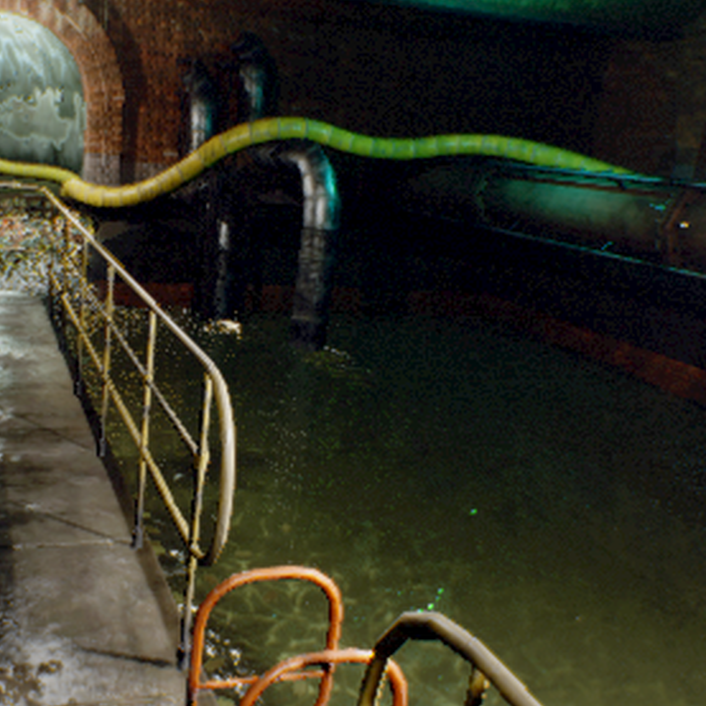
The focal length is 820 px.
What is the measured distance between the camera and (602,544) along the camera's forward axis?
1523cm

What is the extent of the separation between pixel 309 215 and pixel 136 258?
3.70m

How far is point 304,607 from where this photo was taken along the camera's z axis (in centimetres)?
1363

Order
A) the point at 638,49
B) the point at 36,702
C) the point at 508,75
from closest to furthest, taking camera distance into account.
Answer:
the point at 36,702 → the point at 638,49 → the point at 508,75

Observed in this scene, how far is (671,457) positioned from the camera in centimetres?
1397

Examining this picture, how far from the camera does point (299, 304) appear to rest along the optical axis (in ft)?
44.0

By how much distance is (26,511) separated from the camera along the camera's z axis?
4.30 meters

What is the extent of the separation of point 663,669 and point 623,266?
7.76 m

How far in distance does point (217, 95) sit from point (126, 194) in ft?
9.62

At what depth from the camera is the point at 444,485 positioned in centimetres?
1811

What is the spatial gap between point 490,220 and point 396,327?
3.35 m

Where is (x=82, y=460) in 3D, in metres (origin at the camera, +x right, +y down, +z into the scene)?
(-1.78, 0.70, 5.08)

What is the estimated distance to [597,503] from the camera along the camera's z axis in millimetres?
15348

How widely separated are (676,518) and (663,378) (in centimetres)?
220

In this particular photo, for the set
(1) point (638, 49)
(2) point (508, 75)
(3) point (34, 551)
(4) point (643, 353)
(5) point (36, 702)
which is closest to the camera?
(5) point (36, 702)

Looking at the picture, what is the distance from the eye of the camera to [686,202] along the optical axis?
11318 millimetres

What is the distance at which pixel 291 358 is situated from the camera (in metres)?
13.6

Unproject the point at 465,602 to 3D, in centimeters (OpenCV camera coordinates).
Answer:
(177, 426, 1437)

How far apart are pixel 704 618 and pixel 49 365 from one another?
10.8 m

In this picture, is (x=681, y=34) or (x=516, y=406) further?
(x=516, y=406)

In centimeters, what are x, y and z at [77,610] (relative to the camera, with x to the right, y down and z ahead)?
(-125, 117, 350)

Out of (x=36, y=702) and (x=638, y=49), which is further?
(x=638, y=49)

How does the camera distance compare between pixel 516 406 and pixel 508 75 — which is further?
pixel 508 75
